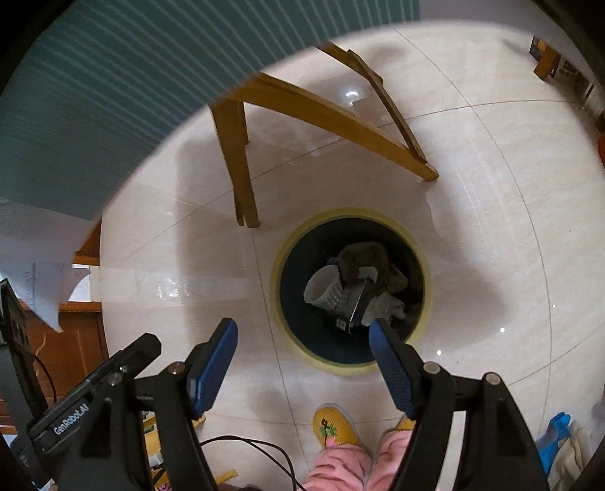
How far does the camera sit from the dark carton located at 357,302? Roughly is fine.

It's about 42 centimeters away.

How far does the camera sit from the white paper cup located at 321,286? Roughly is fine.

It's about 44 centimeters away.

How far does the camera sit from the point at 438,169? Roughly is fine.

It's about 47 centimeters away.

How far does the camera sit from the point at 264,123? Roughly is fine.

It's about 70 centimeters away.

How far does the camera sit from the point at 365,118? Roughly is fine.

It's about 56 centimeters away.

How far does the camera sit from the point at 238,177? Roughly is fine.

It's about 37 centimeters away.

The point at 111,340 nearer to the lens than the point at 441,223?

nope

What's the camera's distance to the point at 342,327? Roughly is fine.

Approximately 43 centimeters.

